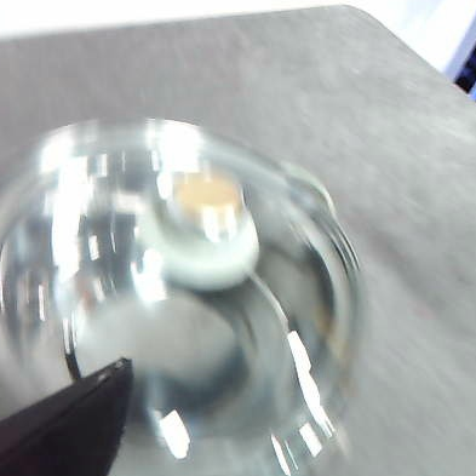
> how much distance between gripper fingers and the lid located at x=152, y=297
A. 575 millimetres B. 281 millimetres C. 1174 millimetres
B
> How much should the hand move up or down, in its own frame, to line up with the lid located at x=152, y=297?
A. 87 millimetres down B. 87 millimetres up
A
